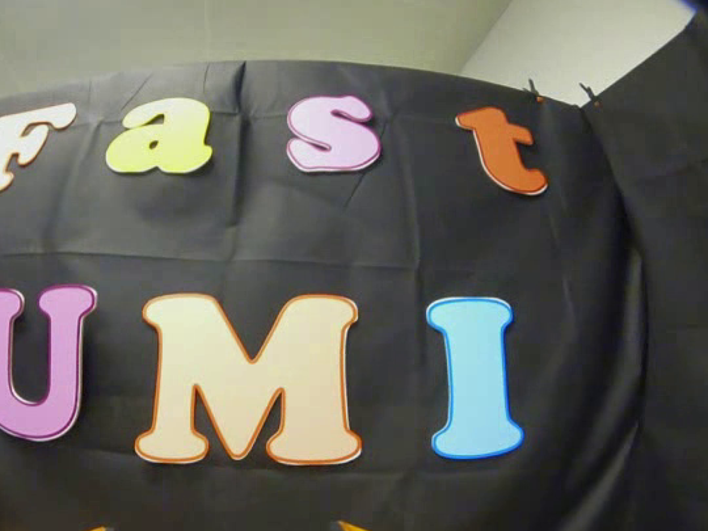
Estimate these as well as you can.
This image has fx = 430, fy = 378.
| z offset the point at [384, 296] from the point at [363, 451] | 13 cm |
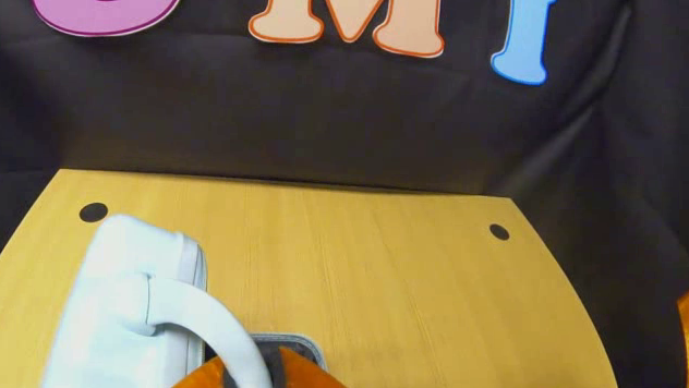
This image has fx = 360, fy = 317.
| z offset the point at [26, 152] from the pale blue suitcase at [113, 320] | 36 cm |
